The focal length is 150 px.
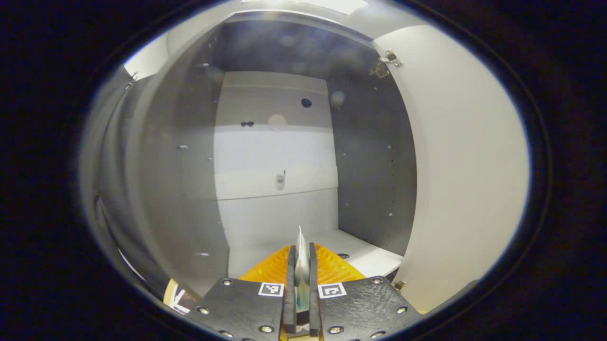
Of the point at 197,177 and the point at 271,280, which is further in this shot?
the point at 197,177

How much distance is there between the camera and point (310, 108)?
0.468m

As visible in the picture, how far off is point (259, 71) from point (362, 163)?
1.575 ft

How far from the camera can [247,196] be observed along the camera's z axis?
379 millimetres

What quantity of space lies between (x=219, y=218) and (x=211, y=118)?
0.929 ft

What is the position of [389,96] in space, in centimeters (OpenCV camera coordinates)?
(19.4, -19.4, 25.7)

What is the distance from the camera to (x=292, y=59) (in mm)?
338

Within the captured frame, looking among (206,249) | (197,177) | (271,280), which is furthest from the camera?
(197,177)

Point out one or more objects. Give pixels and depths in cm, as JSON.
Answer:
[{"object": "open cabinet", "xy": [275, 208], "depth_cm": 40.8}]

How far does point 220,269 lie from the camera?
0.655ft

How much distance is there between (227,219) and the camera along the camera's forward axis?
0.354 m

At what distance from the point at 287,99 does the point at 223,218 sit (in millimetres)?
451

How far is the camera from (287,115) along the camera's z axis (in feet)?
1.433

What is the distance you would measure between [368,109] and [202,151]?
0.399 metres

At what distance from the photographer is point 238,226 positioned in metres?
0.365

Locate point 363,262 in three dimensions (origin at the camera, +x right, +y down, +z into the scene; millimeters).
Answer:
(141, 236, 273)

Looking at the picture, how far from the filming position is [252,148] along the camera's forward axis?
0.391 meters

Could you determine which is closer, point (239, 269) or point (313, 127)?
point (239, 269)
